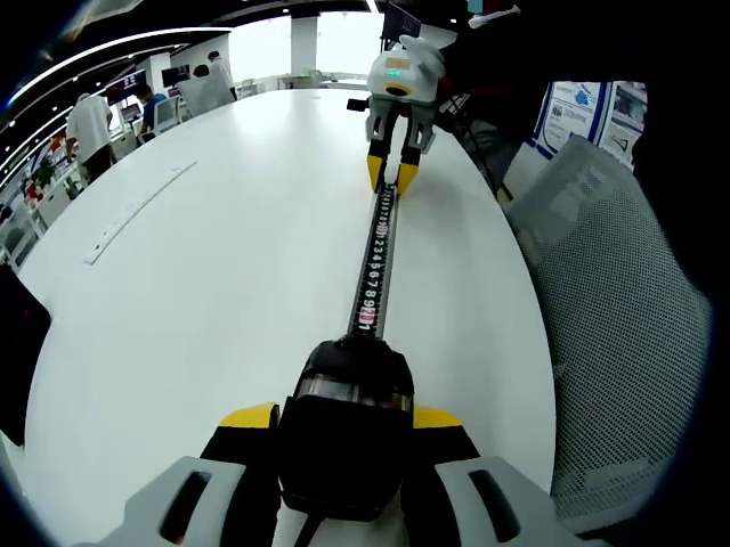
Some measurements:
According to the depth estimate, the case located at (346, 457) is 59 millimetres from the camera.
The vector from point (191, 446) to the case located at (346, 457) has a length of 133 millimetres.
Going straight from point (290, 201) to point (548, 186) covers 379 millimetres.
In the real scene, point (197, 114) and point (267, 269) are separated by 1440 millimetres, point to point.
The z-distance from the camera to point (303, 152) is 386 millimetres.
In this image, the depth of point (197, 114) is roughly 906 millimetres.
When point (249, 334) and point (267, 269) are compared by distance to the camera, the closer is point (249, 334).
